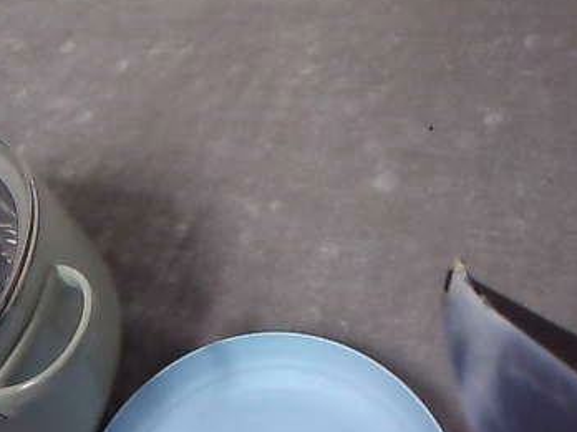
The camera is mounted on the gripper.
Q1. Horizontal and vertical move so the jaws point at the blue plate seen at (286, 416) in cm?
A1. right 4.3 cm, down 21.5 cm

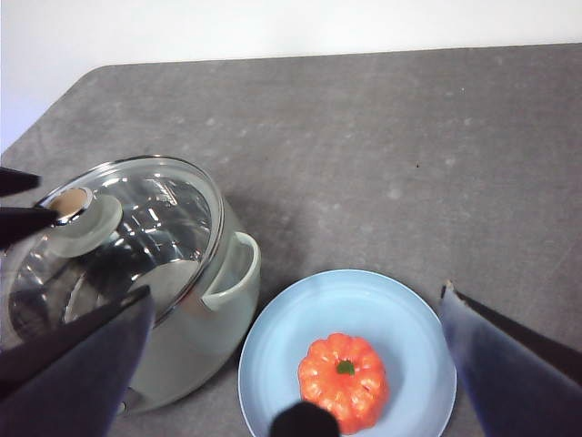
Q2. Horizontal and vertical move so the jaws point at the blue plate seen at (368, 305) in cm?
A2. right 7.4 cm, down 16.9 cm

